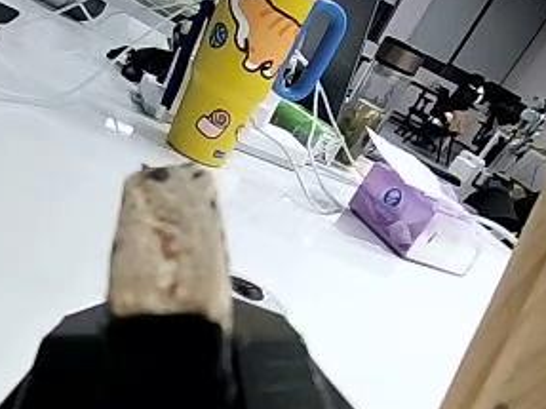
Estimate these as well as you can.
How far from the camera would you say the spot at (193, 212) is? Give it in m. Number only.
0.073
the depth at the spot at (210, 88)? Give it in m. Number only.
0.573
So how far away from us is the spot at (27, 278) in this picture? Give it in m. Number only.
0.263
Please report the distance between the lens and the spot at (2, 210). Give it in m. Number only.
0.309
depth from camera for the spot at (215, 290)
Give it in m. Number only.
0.066
